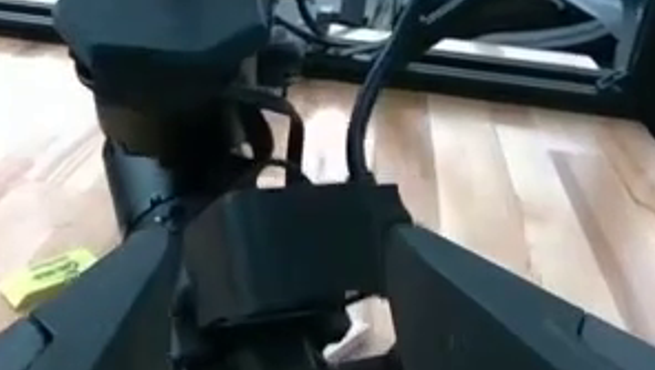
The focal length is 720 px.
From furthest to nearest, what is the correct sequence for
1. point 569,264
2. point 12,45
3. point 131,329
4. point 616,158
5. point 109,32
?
point 12,45 → point 616,158 → point 569,264 → point 109,32 → point 131,329

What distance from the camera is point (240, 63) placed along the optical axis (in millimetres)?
201

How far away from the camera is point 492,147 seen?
1.863 ft

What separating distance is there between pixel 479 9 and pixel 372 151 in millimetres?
177

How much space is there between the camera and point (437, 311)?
91mm

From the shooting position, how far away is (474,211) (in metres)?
0.476

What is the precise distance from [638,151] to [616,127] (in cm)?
4.4

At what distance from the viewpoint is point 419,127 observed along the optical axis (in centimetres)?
58.6

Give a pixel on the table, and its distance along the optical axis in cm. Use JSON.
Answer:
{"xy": [532, 220], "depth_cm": 47.7}

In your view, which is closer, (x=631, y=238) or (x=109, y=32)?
(x=109, y=32)

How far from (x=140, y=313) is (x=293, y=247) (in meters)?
0.104

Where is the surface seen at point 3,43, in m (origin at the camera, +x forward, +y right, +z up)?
(0.653, -0.315, 0.137)

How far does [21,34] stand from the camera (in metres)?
0.671

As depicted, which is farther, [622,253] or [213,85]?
[622,253]

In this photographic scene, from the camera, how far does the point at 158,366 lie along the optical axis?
3.47 inches

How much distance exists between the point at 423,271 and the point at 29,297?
0.291m

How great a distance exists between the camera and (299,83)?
639 mm

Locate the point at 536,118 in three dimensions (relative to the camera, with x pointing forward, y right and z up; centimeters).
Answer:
(63.5, 17.4, 5.7)
